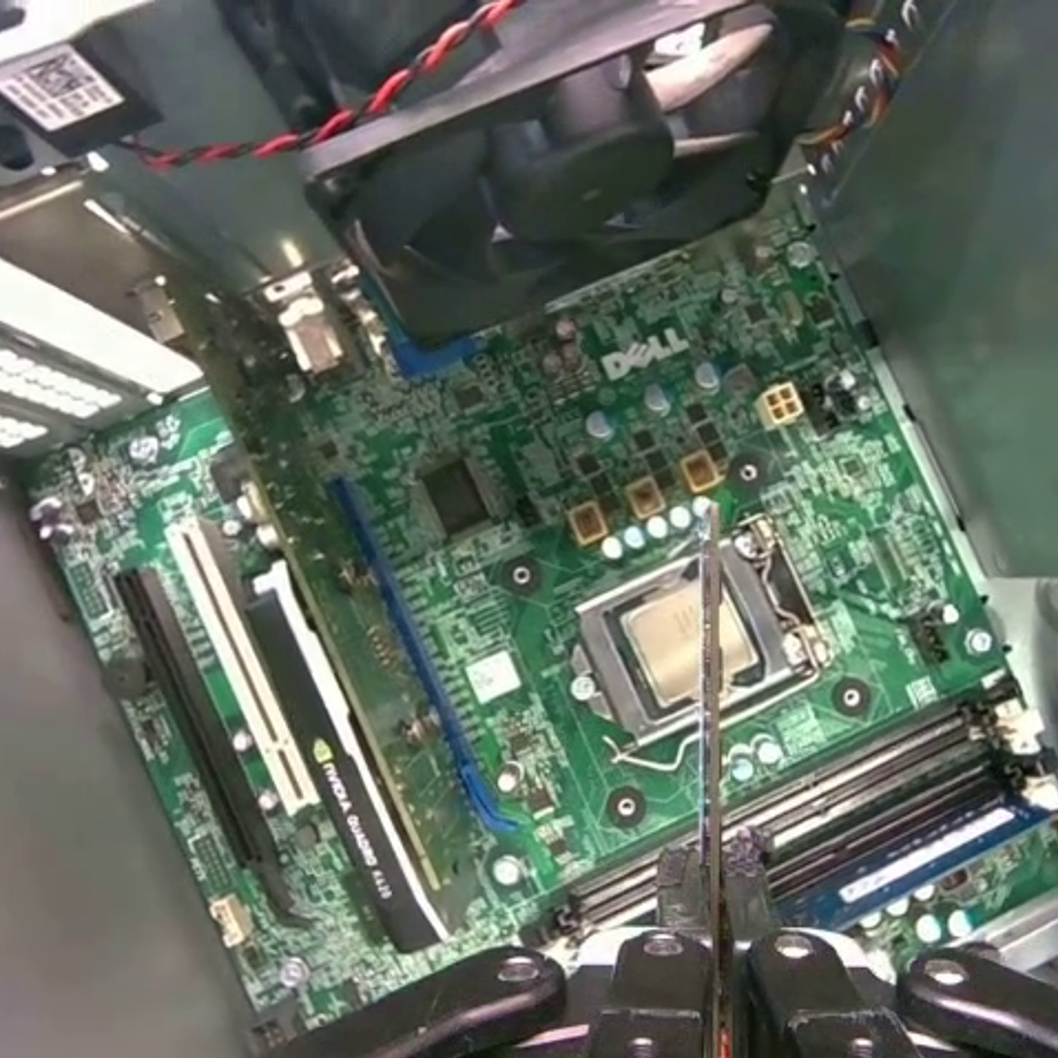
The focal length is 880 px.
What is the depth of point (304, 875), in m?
0.251
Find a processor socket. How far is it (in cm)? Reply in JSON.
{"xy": [638, 651], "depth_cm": 25.8}
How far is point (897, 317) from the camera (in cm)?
26.3
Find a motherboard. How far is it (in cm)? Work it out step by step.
Location: (381, 576)
Endpoints: (108, 685), (960, 560)
Size in the image = √((960 - 108)² + (685 - 560)²) = 861 px
Actual size ≈ 25.1 cm
Distance = focal length × actual size / size in the image = 880 × 25.1 / 861 = 25.7 cm
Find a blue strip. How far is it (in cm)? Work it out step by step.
Location: (341, 488)
Endpoints: (334, 478), (501, 830)
Size in the image = √((501 - 334)² + (830 - 478)²) = 390 px
Actual size ≈ 10.9 cm
Distance = focal length × actual size / size in the image = 880 × 10.9 / 390 = 24.6 cm
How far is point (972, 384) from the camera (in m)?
0.238
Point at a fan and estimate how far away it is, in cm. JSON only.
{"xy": [623, 127], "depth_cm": 15.5}
